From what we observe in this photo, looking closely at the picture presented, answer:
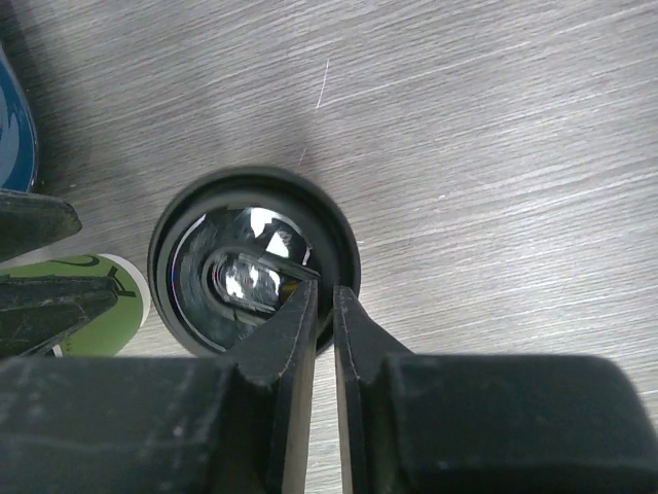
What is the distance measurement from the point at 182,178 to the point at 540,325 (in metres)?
0.246

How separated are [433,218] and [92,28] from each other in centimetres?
23.9

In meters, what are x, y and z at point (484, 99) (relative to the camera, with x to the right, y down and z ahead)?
(0.088, -0.084, 0.229)

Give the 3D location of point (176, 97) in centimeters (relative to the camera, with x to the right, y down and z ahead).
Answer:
(-9.5, -9.2, 24.7)

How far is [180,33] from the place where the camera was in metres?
0.239

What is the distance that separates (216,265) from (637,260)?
0.796ft

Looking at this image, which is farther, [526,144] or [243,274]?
[526,144]

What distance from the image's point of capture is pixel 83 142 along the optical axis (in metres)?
0.259

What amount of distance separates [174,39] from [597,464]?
27.7cm

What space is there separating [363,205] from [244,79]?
0.104 m

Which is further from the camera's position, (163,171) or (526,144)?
(163,171)

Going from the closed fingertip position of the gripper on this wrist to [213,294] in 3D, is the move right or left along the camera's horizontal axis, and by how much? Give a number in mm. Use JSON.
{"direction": "left", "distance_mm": 43}

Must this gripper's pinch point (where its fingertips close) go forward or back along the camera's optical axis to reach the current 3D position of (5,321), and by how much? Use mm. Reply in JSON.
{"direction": "back", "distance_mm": 31}

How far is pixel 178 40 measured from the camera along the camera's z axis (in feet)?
0.786

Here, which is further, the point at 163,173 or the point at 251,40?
the point at 163,173

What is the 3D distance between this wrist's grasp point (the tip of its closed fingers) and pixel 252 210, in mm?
41

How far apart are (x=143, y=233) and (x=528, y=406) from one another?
0.904 feet

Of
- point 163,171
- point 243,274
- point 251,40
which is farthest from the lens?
point 163,171

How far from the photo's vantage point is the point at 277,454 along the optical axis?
0.065m

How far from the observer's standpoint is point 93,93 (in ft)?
0.826

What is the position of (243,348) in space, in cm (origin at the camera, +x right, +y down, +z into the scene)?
(-1.9, 2.2, 8.6)

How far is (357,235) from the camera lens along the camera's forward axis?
25.3 centimetres

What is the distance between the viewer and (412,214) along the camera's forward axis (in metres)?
0.247

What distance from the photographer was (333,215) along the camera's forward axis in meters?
0.158

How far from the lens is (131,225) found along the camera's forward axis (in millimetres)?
268

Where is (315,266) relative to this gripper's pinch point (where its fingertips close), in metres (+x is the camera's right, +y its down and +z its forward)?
(-0.003, -0.011, 0.003)

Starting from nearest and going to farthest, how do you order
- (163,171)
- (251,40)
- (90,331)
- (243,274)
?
1. (243,274)
2. (90,331)
3. (251,40)
4. (163,171)
